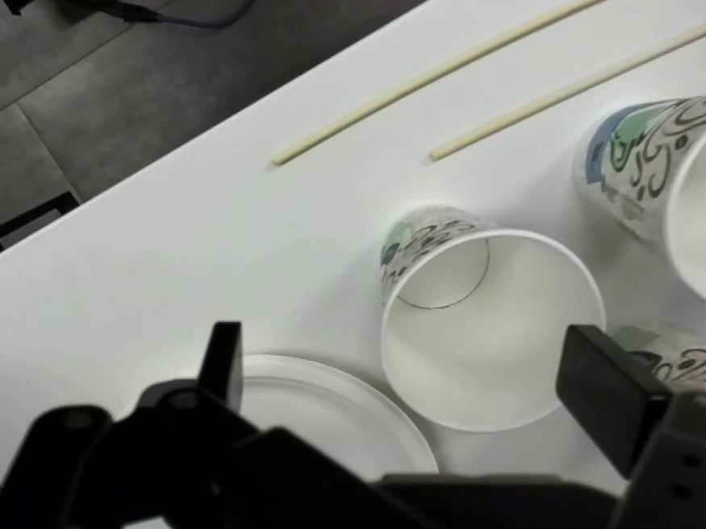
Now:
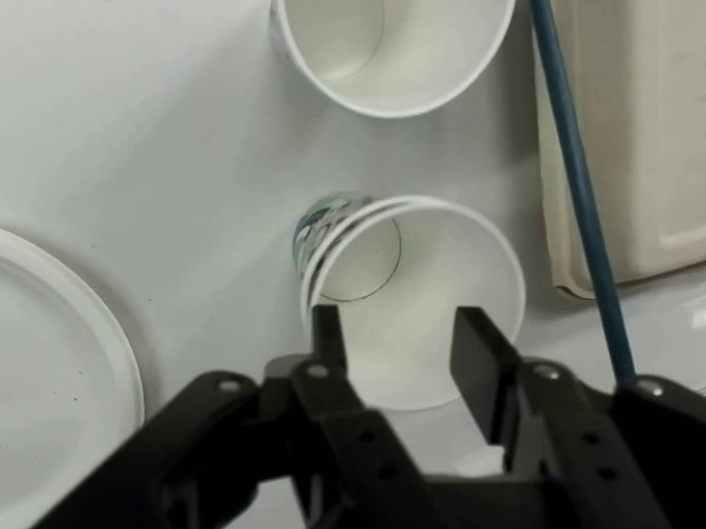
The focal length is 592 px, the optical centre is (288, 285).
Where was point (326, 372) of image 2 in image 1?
on the gripper
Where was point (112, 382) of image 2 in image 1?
hidden
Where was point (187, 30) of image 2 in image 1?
[495, 184]
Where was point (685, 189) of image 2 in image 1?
out of view
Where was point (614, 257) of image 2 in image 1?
out of view
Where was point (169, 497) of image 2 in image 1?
on the gripper
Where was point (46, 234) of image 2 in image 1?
[358, 364]
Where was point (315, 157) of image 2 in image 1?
[612, 284]
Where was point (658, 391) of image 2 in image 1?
on the gripper
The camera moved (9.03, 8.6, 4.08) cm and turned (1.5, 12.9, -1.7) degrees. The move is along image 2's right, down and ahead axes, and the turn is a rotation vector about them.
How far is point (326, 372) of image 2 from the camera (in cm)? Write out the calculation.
Same point in image 1: it moves with the camera, so can't triangulate
Estimated depth ≈ 12.6 cm
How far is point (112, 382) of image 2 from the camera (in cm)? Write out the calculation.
Same point in image 1: hidden, so can't triangulate
Estimated depth ≈ 34.3 cm
